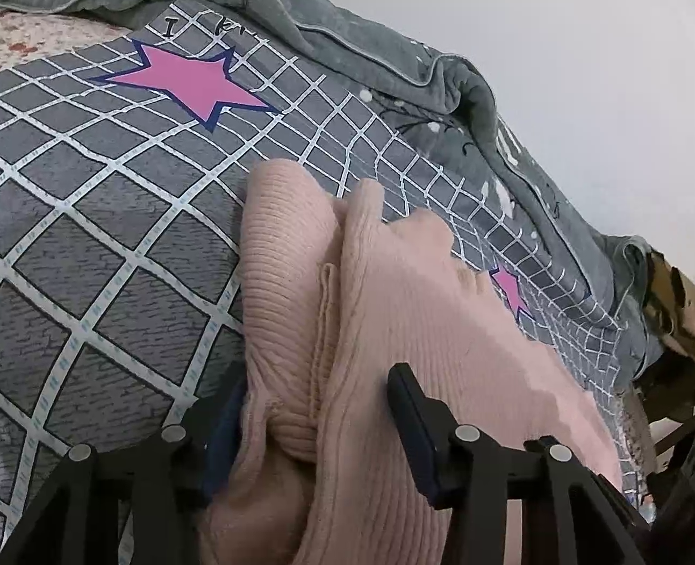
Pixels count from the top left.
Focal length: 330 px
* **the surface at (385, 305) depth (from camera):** 0.15 m.
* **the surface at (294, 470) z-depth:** 0.09 m.
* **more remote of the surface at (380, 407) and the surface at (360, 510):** The surface at (380, 407).
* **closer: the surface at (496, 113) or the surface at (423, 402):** The surface at (423, 402).
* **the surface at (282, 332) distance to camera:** 0.12 m.
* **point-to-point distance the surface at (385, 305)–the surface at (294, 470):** 0.08 m.
